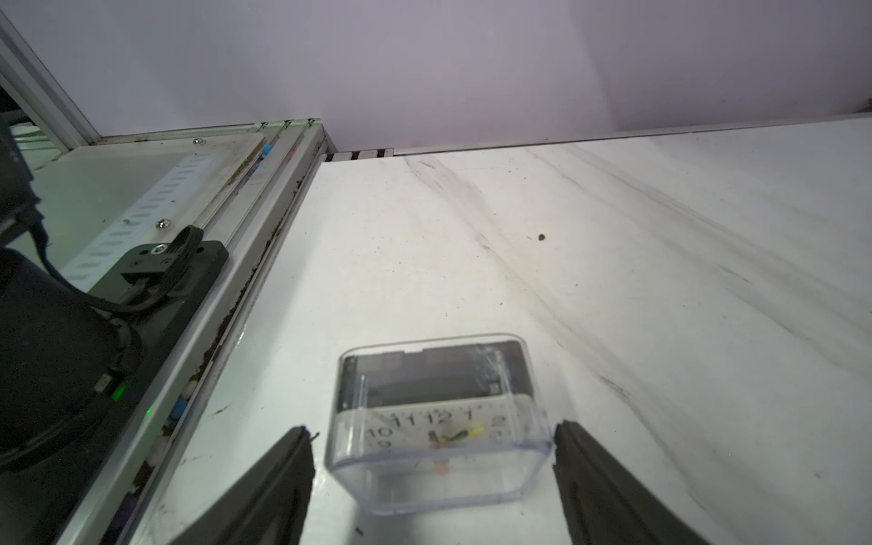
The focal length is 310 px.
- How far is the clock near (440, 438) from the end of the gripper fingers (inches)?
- 0.6 in
